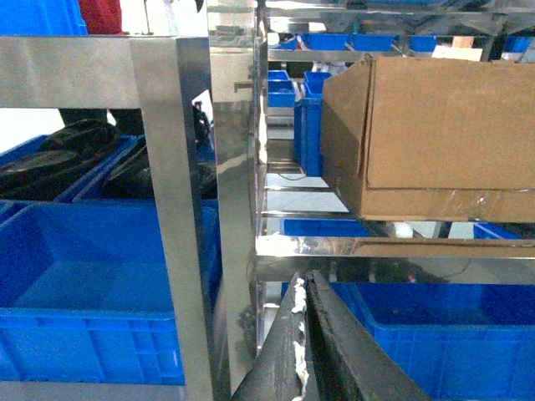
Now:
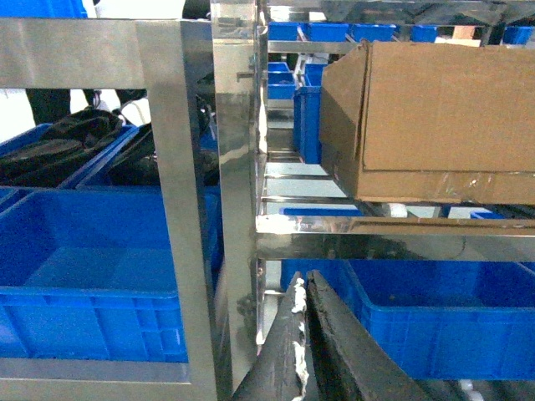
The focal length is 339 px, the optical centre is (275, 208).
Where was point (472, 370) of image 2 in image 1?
[480, 390]
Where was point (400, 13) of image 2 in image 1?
[400, 24]
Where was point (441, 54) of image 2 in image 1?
[447, 70]
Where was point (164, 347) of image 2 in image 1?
[161, 370]
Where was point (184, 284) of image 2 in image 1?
[181, 307]
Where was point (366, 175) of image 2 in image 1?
[370, 193]
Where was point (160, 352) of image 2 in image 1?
[157, 375]
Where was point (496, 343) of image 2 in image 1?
[504, 363]
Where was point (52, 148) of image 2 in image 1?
[49, 160]
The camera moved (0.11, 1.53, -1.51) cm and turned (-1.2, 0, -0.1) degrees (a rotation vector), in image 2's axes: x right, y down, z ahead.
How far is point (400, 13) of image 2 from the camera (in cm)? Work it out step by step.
In image 1: (400, 24)
Lens distortion: small
Without the rotation = (400, 24) rotated by (1.2, 0, 0.1) degrees = (402, 15)
Parallax in x = 402 − 400 = 2 px, too small to triangulate
Depth by eye ≈ 83.5 cm
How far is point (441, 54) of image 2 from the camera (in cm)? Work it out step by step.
In image 1: (447, 70)
Lens distortion: small
Without the rotation = (447, 70) rotated by (1.2, 0, 0.1) degrees = (449, 62)
Parallax in x = 449 − 441 = 8 px, too small to triangulate
Depth by eye ≈ 39.2 cm
